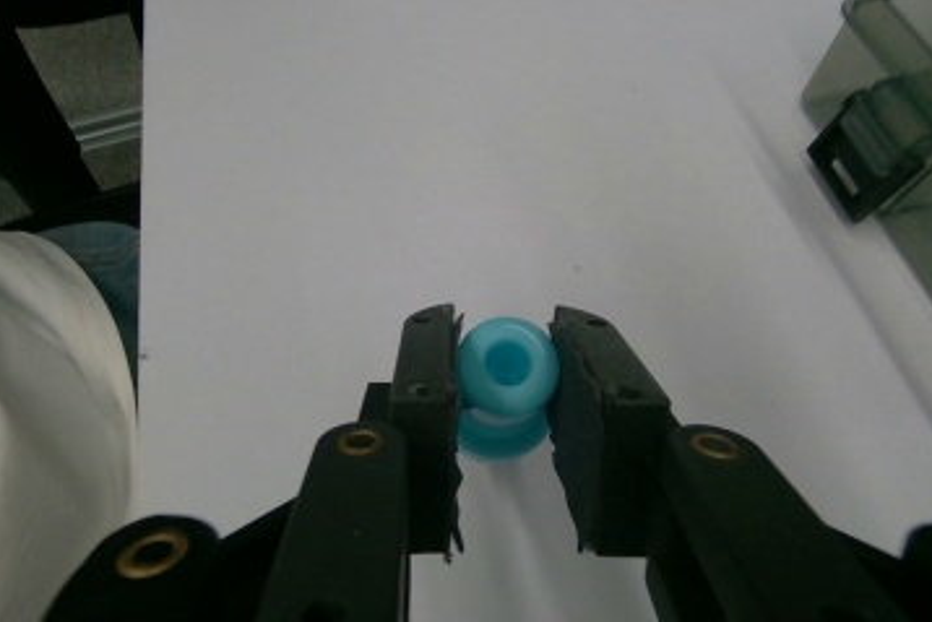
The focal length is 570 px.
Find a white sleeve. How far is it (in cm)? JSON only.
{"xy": [1, 417], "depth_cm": 20.8}
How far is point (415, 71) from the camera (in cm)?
20.6
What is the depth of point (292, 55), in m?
0.215
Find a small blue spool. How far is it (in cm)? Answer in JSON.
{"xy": [508, 386], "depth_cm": 9.2}
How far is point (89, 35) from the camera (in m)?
1.250
